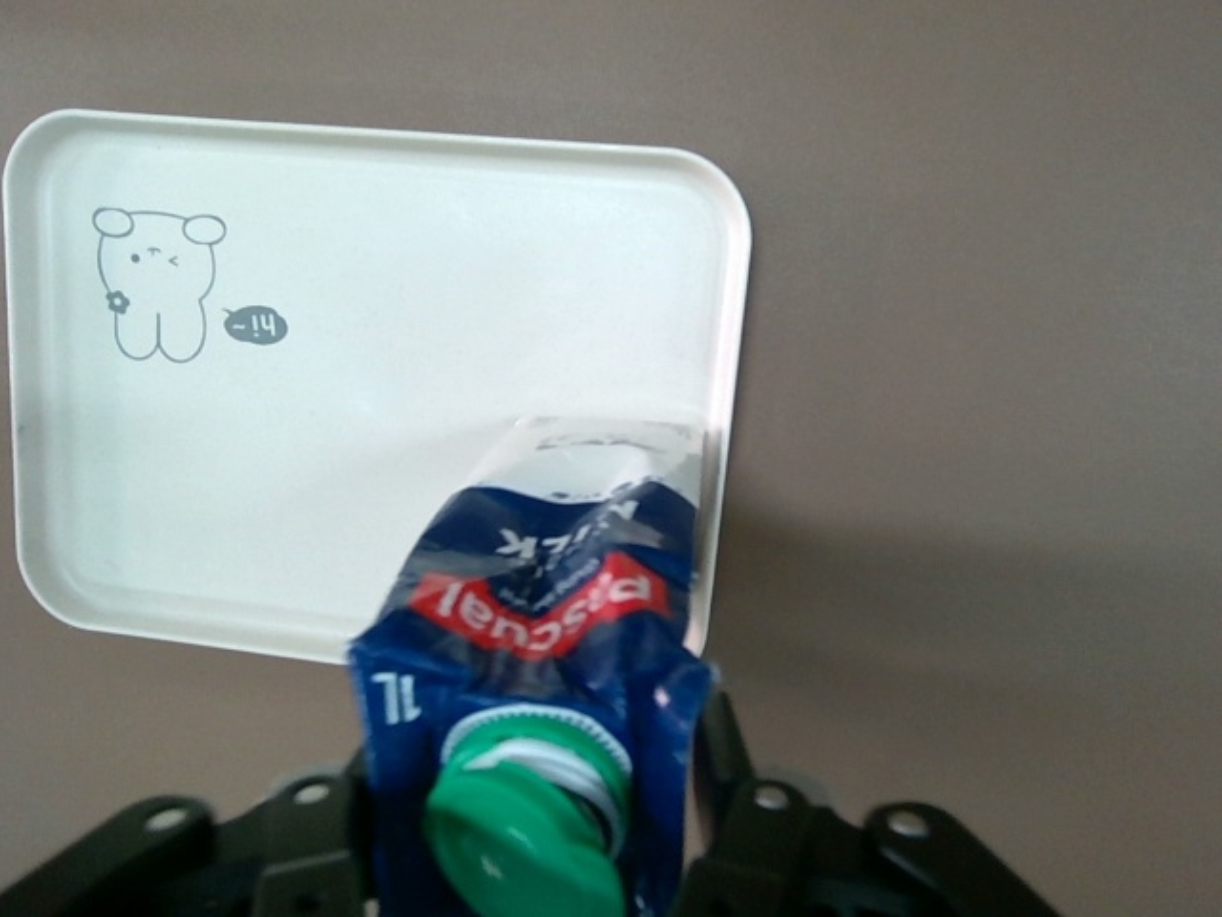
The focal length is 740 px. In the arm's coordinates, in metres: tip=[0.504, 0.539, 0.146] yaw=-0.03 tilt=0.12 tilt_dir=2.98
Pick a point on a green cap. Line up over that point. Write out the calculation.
Green cap: pixel (526, 835)
Spot straight below the gripper: (567, 730)
Offset right in the picture ≈ 0.004 m
Offset up in the picture ≈ 0.011 m, ignoring height (the point only appears below the landing spot because of the viewpoint)
Picture right, in the arm's axes = (cos(yaw), sin(yaw)) = (cos(-0.03), sin(-0.03)) = (1.000, -0.030)
Picture up, in the arm's axes = (-sin(yaw), cos(yaw)) = (0.030, 1.000)
Move = offset right × picture right + offset up × picture up = 0.004 × (1.000, -0.030) + 0.011 × (0.030, 1.000) = (0.004, 0.011) m
New position = tip + move = (0.504, 0.539) + (0.004, 0.011) = (0.508, 0.550) m
Distance to move = √(0.004² + 0.011²) = 0.012 m
Lined up already (within 0.02 m)? 0.012 < 0.02, so yes
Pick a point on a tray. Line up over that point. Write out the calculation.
Tray: pixel (344, 423)
Spot straight below the gripper: (567, 730)
Offset right in the picture ≈ -0.119 m
Offset up in the picture ≈ 0.061 m
Picture right, in the arm's axes = (cos(yaw), sin(yaw)) = (cos(-0.03), sin(-0.03)) = (1.000, -0.030)
Picture up, in the arm's axes = (-sin(yaw), cos(yaw)) = (0.030, 1.000)
Move = offset right × picture right + offset up × picture up = -0.119 × (1.000, -0.030) + 0.061 × (0.030, 1.000) = (-0.117, 0.065) m
New position = tip + move = (0.504, 0.539) + (-0.117, 0.065) = (0.387, 0.604) m
Distance to move = √((-0.117)² + 0.065²) = 0.134 m
Lined up already (within 0.02 m)? 0.134 ≥ 0.02, so no
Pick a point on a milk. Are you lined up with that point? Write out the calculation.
Milk: pixel (537, 612)
Spot straight below the gripper: (567, 730)
Offset right in the picture ≈ -0.001 m
Offset up in the picture ≈ 0.035 m
Picture right, in the arm's axes = (cos(yaw), sin(yaw)) = (cos(-0.03), sin(-0.03)) = (1.000, -0.030)
Picture up, in the arm's axes = (-sin(yaw), cos(yaw)) = (0.030, 1.000)
Move = offset right × picture right + offset up × picture up = -0.001 × (1.000, -0.030) + 0.035 × (0.030, 1.000) = (0.000, 0.035) m
New position = tip + move = (0.504, 0.539) + (0.000, 0.035) = (0.504, 0.574) m
Distance to move = √(0.000² + 0.035²) = 0.035 m
Lined up (within 0.02 m)? 0.035 ≥ 0.02, so no
